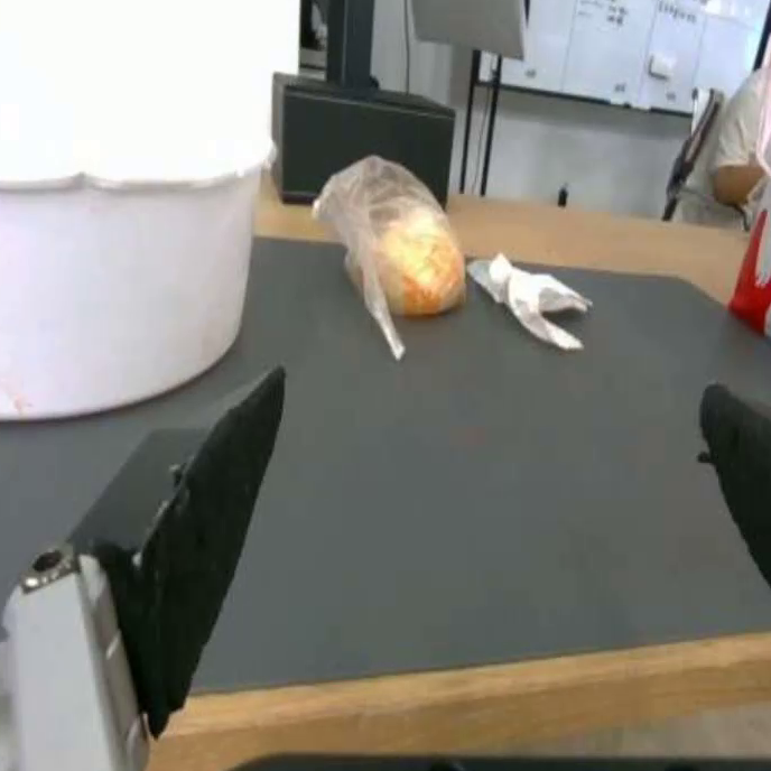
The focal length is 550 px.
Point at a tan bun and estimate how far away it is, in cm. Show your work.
Location: (421, 261)
Endpoints: (379, 276), (458, 250)
Span in pixels = √((458 − 379)² + (276 − 250)²) = 83 px
Physical span ≈ 6.1 cm
Distance from the camera = focal length × physical span ÷ span in pixels = 550 × 6.1 ÷ 83 = 40.4 cm
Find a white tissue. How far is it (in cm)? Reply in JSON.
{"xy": [529, 295], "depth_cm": 41.6}
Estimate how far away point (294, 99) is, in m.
0.54
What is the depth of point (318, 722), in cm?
16.2
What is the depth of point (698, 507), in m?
0.28
